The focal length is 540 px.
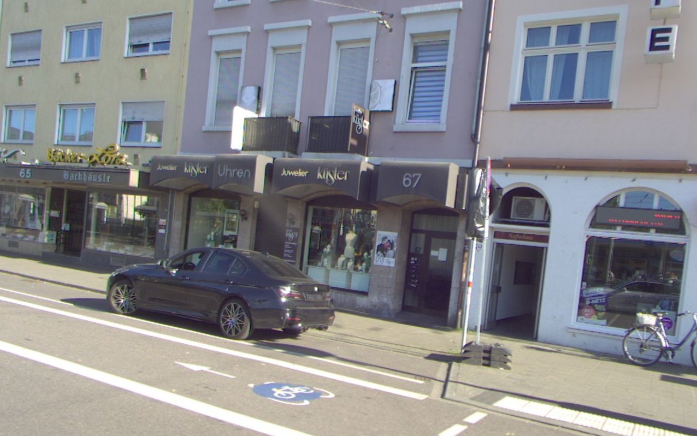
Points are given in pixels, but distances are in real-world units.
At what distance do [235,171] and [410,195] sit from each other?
16.5 feet

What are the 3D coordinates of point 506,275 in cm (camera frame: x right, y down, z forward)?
(425, 149, 1413)

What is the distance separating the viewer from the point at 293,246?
15.4 meters

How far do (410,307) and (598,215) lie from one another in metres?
5.16

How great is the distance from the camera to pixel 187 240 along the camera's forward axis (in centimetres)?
1786

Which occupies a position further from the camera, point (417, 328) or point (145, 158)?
point (145, 158)

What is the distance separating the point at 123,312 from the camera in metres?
10.4

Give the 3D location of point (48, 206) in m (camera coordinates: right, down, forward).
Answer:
(-11.32, -0.33, 21.65)

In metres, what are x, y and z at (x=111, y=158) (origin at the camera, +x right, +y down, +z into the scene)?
(-7.20, -1.68, 17.44)

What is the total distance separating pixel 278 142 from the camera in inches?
602

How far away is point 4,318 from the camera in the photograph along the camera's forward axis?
8866mm

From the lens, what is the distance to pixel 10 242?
73.7 ft

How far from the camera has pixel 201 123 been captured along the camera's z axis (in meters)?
17.6

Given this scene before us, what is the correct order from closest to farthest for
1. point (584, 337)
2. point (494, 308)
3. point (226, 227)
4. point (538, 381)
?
point (538, 381)
point (584, 337)
point (494, 308)
point (226, 227)

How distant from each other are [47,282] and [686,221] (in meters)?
15.6

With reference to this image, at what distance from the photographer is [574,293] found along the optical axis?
1127cm

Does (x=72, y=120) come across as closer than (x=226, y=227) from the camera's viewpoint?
No

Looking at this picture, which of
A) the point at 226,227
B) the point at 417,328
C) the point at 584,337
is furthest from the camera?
the point at 226,227

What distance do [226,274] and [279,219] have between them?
671 cm

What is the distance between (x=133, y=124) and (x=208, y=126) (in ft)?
13.1

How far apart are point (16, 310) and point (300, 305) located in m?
5.07

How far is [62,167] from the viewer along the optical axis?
69.3 feet

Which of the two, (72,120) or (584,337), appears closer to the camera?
(584,337)
